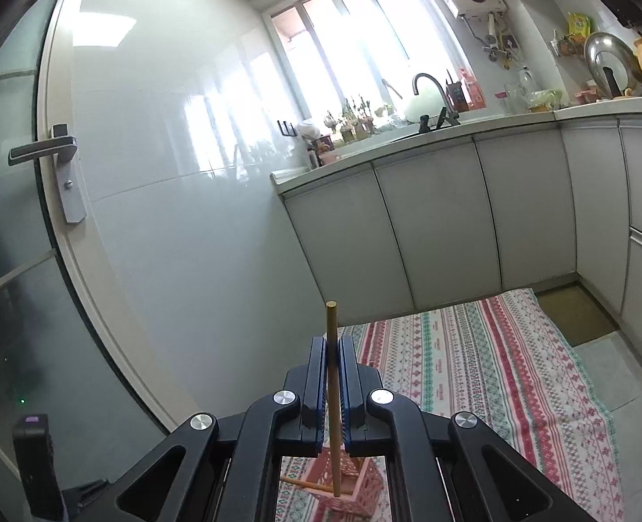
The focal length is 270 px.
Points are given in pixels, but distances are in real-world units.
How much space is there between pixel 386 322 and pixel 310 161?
107.1 centimetres

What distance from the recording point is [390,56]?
131.8 centimetres

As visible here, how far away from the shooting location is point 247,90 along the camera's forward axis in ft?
3.413

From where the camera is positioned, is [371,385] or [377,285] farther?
[377,285]

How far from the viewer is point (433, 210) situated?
3.132ft

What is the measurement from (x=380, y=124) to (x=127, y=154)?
136.8 cm

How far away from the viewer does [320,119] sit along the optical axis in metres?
1.529

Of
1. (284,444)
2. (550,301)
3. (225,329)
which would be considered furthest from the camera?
(550,301)

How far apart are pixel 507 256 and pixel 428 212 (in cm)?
39.0

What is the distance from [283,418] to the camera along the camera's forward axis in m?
0.073

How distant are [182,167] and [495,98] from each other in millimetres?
1570

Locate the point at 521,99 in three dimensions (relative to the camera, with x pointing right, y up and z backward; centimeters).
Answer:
(104.4, 88.4, -94.6)

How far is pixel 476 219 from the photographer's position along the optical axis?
2.984 ft

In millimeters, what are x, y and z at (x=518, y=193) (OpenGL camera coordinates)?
(751, 271, -813)

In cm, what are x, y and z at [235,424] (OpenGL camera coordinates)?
(-2.7, -5.0, -6.9)

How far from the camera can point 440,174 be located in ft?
2.941

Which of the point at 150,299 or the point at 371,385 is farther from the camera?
the point at 150,299

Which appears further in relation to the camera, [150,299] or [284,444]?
[150,299]

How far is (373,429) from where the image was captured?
0.220 feet

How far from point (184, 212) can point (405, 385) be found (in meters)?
0.670

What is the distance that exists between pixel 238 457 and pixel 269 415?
19 mm

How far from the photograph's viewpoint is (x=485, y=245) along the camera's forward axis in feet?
3.056

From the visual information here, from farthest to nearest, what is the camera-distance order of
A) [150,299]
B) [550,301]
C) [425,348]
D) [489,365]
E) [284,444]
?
1. [550,301]
2. [425,348]
3. [150,299]
4. [489,365]
5. [284,444]
